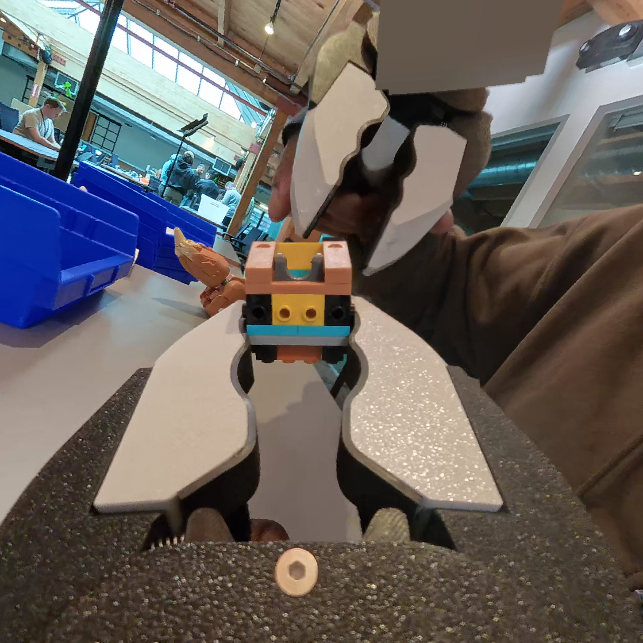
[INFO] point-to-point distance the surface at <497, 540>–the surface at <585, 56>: 305.3 cm.
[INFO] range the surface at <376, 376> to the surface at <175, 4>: 666.5 cm.
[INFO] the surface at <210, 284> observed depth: 52.2 cm.
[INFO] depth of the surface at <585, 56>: 221.9 cm.
